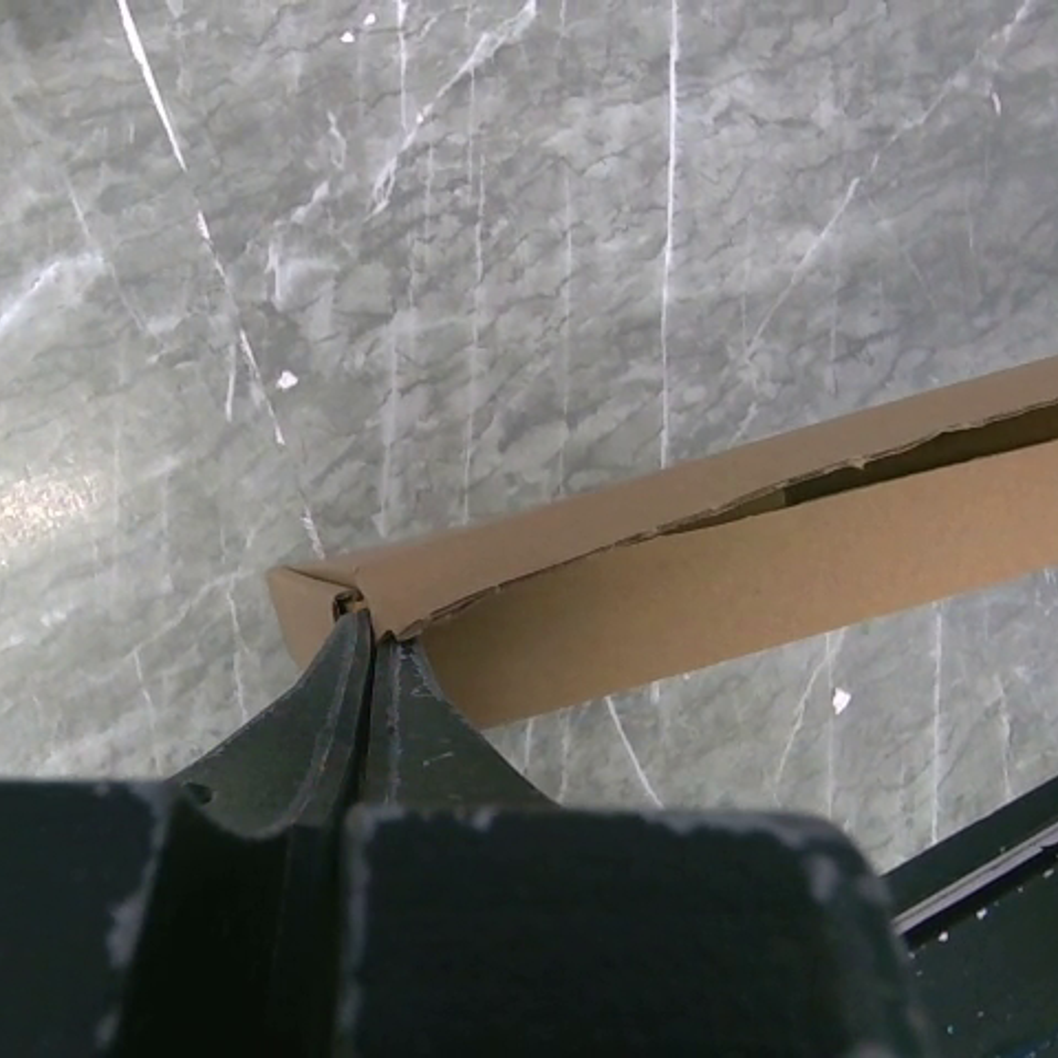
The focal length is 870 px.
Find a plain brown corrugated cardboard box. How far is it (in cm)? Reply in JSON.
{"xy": [900, 505], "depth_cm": 18.4}
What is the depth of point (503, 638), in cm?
16.3
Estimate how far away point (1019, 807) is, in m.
0.360
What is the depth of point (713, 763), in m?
0.322
